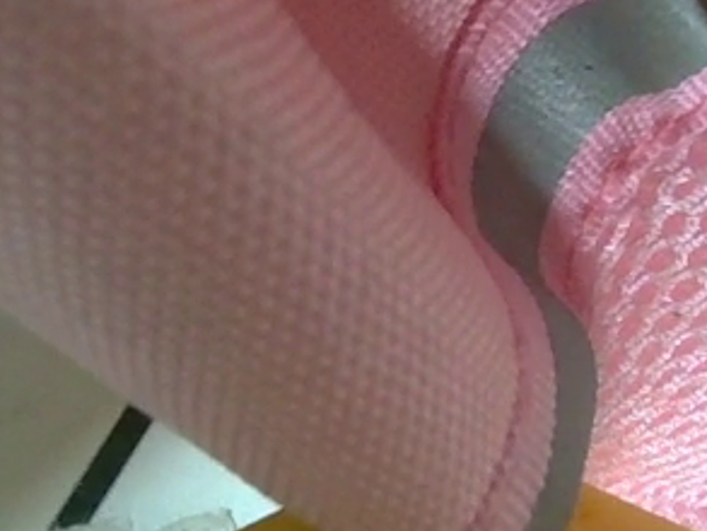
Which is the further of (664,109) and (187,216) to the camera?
(664,109)

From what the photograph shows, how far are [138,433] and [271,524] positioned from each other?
2.7 cm

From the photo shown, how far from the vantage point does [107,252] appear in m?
0.058

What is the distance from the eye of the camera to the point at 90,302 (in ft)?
0.196

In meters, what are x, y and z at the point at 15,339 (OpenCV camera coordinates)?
(-0.031, 0.006, 0.091)

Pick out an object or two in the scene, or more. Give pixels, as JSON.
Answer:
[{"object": "student bag", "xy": [283, 61]}]

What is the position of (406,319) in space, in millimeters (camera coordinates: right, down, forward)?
(4, 3, 62)

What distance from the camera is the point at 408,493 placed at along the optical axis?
0.065 metres

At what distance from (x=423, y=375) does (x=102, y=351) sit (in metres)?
0.020

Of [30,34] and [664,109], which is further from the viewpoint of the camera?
[664,109]

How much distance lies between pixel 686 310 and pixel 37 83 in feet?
0.204

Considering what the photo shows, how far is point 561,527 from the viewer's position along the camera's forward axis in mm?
74

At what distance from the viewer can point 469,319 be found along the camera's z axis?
6.6cm

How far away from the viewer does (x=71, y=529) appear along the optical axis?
10.0 centimetres

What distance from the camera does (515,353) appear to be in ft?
0.228

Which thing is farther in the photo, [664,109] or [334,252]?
[664,109]

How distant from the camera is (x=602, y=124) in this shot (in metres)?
0.082

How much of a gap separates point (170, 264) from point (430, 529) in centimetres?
2.5
